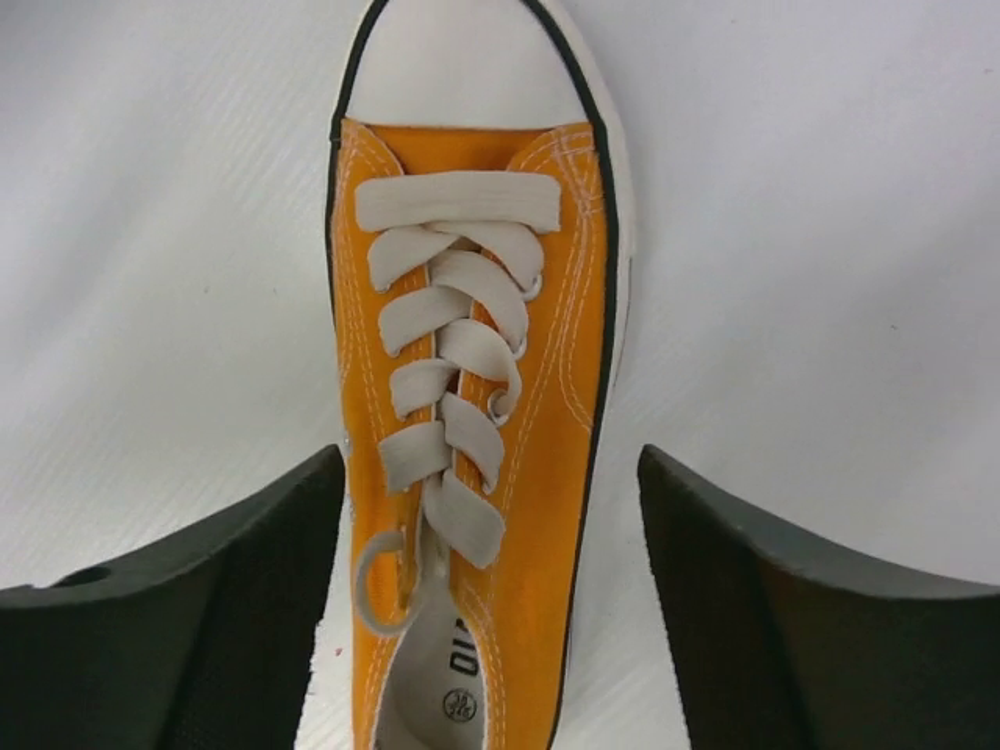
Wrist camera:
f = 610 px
How far am I from the orange shoe at [480, 211], measured at the fingertips? -> 6.0 cm.
